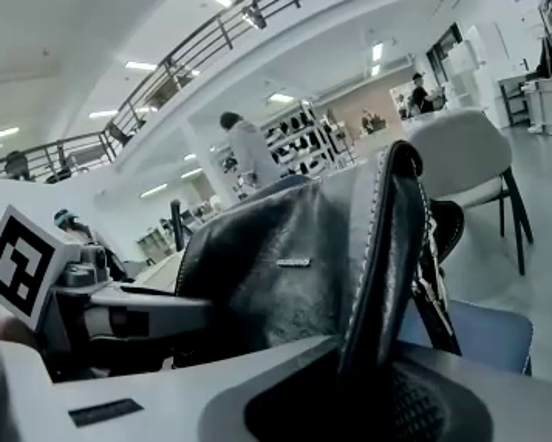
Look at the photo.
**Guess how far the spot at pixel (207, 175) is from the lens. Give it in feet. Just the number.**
14.6

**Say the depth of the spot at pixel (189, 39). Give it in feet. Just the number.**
12.3

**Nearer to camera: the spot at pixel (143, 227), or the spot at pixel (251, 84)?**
spot at pixel (251, 84)

